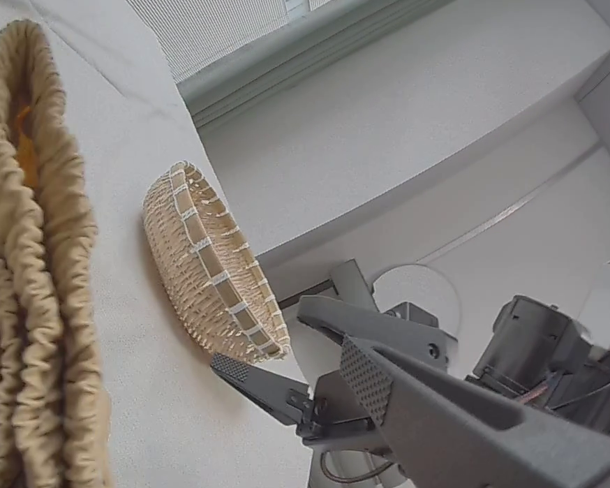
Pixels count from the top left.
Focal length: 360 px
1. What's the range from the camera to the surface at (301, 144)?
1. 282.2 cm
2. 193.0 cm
2
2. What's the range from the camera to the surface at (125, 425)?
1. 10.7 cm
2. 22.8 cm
2
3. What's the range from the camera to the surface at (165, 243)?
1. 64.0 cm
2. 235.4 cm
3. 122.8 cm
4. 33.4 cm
4
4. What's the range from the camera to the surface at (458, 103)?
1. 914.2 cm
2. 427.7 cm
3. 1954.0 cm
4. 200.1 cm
4
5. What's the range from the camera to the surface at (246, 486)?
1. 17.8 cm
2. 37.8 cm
2
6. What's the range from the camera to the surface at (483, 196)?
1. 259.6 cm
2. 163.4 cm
1
